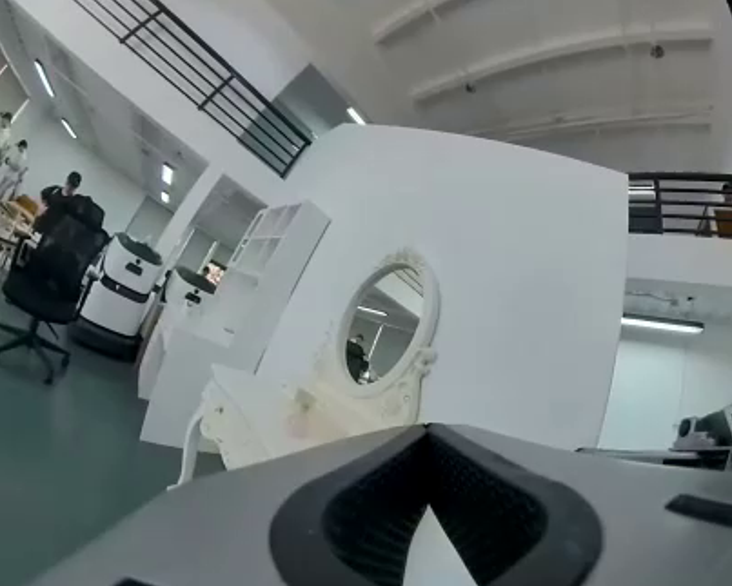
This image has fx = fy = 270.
Looking at the spot at <474, 371> and the spot at <247, 160>, the one further back is the spot at <247, 160>.
Looking at the spot at <207, 107> and the spot at <585, 155>, the one further back is the spot at <585, 155>.
Looking at the spot at <593, 273> and the spot at <220, 102>, the one further back is the spot at <220, 102>.
